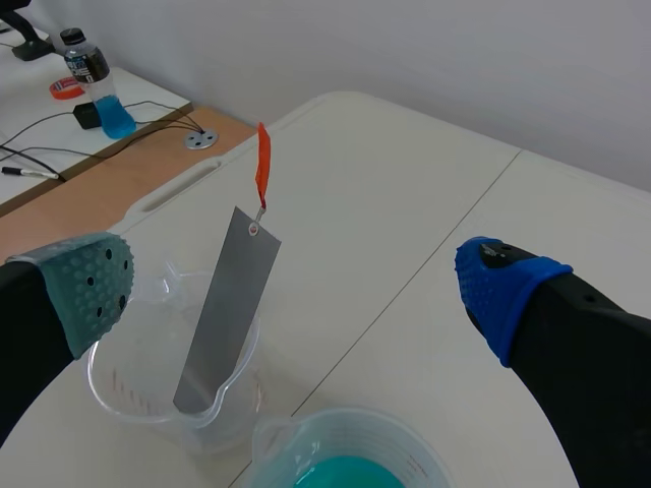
After turning this image 90 degrees to the right, is the blue liquid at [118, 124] in the top or bottom half? -> top
Suppose the image is cut in two down the middle and only the right piece is saved. Is the blue liquid in the saved piece? -> no
